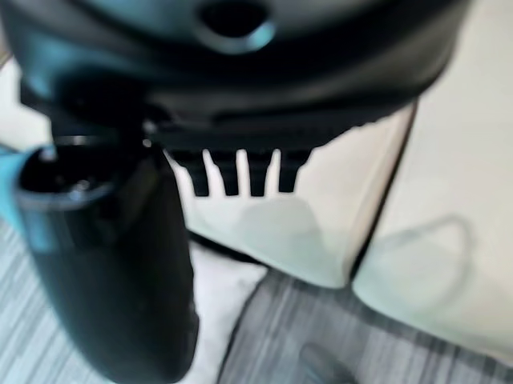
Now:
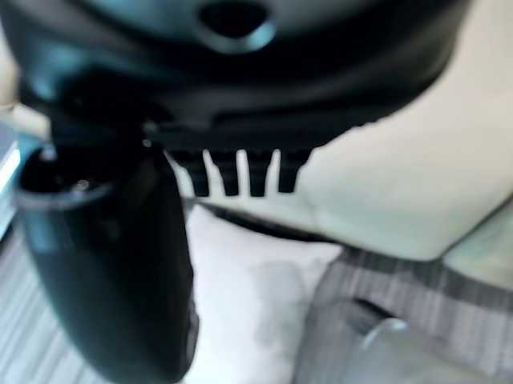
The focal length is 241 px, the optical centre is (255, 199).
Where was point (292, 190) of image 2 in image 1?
on the gripper
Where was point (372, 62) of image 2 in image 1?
on the gripper
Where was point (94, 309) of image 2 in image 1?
on the gripper
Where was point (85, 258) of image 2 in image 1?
on the gripper
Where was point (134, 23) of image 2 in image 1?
on the gripper
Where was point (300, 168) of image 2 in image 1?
on the gripper
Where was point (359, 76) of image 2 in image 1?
on the gripper
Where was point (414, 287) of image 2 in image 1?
[337, 311]
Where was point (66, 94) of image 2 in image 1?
on the gripper
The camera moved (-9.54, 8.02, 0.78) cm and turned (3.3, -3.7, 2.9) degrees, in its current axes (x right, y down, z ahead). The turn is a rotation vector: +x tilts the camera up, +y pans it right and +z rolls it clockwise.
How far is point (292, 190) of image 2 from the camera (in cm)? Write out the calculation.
Match in image 1: it moves with the camera, so can't triangulate
Estimated depth ≈ 14.1 cm
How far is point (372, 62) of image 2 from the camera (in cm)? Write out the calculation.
Match in image 1: it moves with the camera, so can't triangulate
Estimated depth ≈ 5.1 cm
